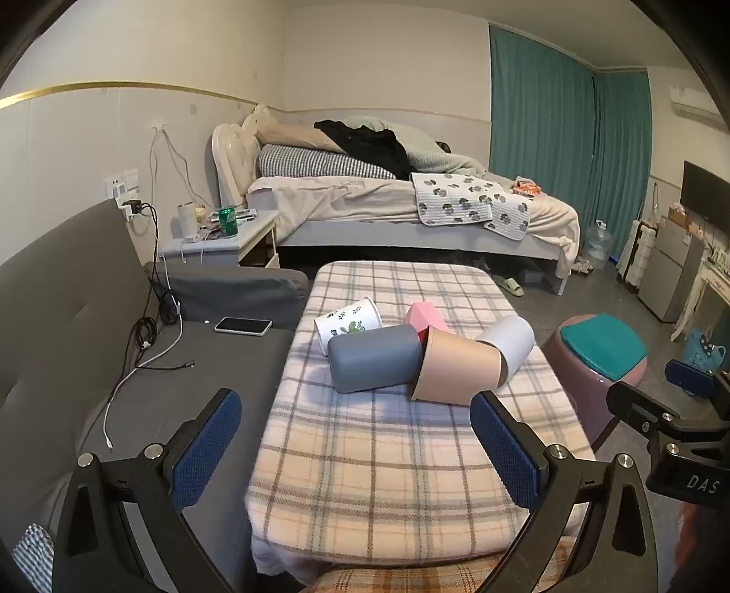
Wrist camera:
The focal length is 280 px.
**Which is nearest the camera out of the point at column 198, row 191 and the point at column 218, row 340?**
The point at column 218, row 340

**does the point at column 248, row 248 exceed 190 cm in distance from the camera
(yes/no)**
No

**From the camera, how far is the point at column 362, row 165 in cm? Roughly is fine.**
138 cm

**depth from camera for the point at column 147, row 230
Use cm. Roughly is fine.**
82 cm

